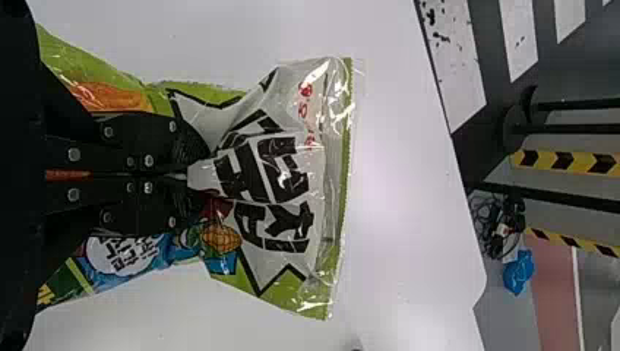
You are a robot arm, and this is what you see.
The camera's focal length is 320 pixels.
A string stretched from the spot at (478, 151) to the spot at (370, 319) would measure 182.3 cm.
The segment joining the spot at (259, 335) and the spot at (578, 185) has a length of 232.7 cm.
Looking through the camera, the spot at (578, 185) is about 194.8 cm away.
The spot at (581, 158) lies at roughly 188.6 cm from the camera.
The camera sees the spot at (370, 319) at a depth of 50.0 cm.
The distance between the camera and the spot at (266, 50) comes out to 35.1 cm.
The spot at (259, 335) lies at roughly 39.2 cm from the camera.
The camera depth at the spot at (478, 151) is 199.7 cm.
